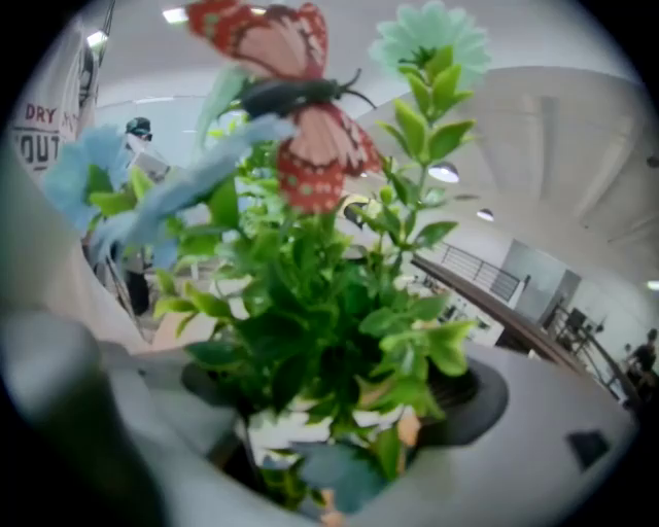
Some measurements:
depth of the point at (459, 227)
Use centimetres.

525.7

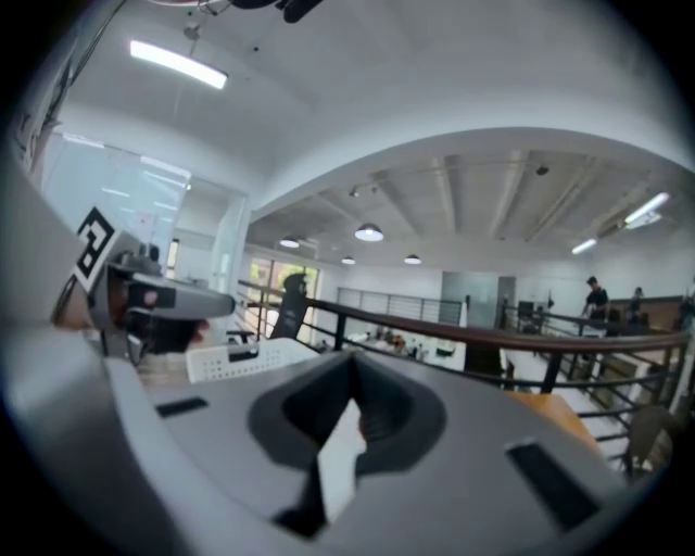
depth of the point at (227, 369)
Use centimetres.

27.0

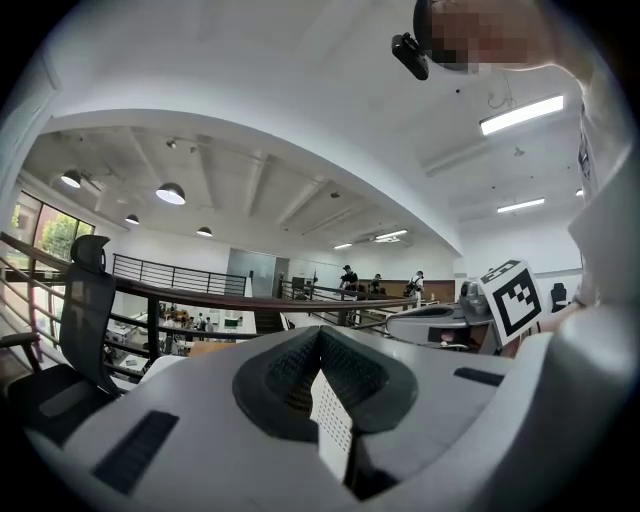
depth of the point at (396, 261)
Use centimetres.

563.8

